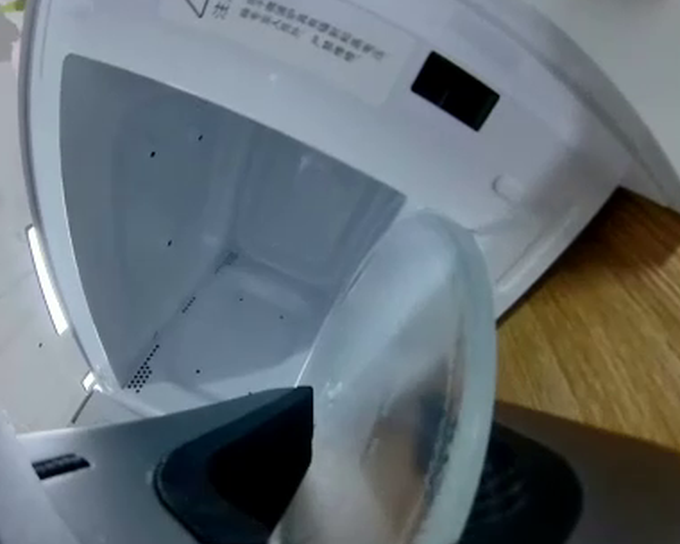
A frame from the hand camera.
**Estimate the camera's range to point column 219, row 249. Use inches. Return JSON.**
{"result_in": 15}

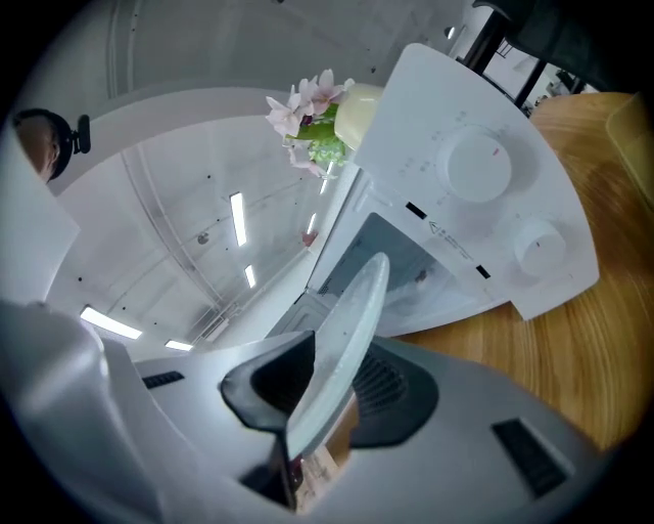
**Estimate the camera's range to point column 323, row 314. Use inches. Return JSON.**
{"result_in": 14}

